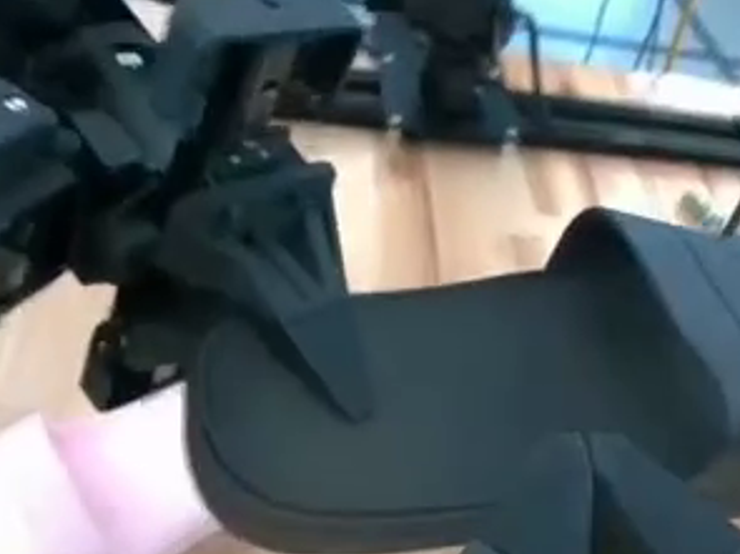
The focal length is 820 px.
Q1. From the camera's point of view, is the surface at (114, 547) more than 0.25 m away?
A1. yes

Q2. From the camera's point of view, is the surface at (538, 500) more than 0.045 m away?
A2. yes

Q3. From the camera's point of view, is the surface at (249, 149) more than 0.1 m away?
A3. yes

Q4. From the camera's point of view, is the surface at (525, 256) more than 0.4 m away?
A4. yes

